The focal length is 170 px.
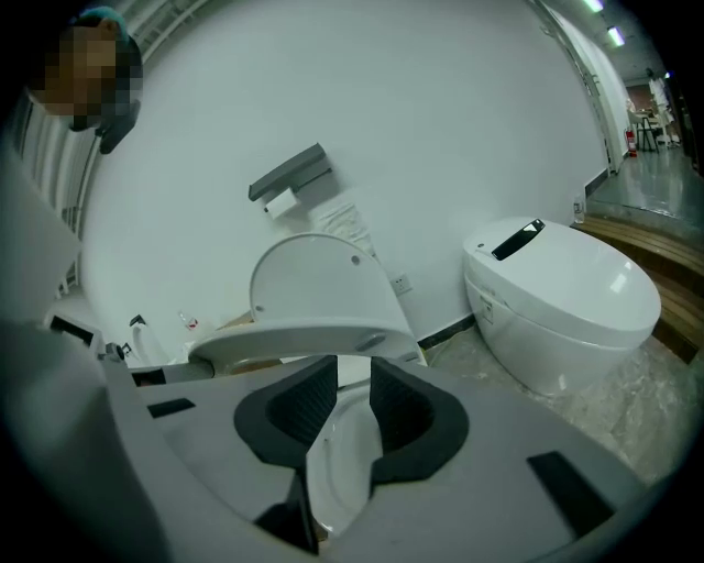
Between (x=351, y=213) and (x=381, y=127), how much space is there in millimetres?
428

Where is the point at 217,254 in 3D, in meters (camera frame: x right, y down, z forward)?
(-0.605, -0.096, 0.618)

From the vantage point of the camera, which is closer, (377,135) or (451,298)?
(377,135)

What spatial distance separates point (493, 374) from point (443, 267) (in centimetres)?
52.8

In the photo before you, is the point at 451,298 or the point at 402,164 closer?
the point at 402,164

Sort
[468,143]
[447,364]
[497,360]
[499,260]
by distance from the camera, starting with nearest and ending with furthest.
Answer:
[499,260], [468,143], [497,360], [447,364]

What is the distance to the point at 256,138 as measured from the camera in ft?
1.503

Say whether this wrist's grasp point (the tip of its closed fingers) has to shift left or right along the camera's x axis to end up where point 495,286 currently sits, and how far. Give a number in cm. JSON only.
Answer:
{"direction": "right", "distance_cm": 42.8}

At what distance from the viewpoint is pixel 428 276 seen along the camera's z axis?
2.259 ft

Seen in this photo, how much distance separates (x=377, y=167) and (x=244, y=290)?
0.760 m

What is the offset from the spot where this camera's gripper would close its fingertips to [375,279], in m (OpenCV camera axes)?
(0.054, -0.045, 0.243)

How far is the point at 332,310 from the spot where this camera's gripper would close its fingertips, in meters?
0.275

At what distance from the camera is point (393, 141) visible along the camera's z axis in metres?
0.495

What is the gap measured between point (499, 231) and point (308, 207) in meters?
0.721

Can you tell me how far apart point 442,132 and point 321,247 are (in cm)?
65.4

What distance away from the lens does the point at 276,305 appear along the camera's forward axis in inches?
15.14

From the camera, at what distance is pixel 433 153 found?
0.508 metres

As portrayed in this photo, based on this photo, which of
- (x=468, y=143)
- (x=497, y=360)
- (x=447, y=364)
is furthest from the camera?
(x=447, y=364)

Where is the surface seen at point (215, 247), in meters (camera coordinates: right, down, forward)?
(-0.609, -0.125, 0.607)

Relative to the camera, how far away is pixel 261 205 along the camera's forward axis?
0.561m

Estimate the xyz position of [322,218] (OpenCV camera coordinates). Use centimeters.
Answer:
(-6.5, -12.5, 34.5)

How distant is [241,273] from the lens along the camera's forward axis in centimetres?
65.5

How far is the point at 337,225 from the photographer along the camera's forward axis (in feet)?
1.140

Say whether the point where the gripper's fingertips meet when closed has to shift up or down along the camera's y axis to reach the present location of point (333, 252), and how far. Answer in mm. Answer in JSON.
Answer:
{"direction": "up", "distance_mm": 103}

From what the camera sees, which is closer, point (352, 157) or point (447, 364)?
point (352, 157)

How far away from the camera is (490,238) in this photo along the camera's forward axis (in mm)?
491

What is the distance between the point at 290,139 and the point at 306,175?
15.0cm
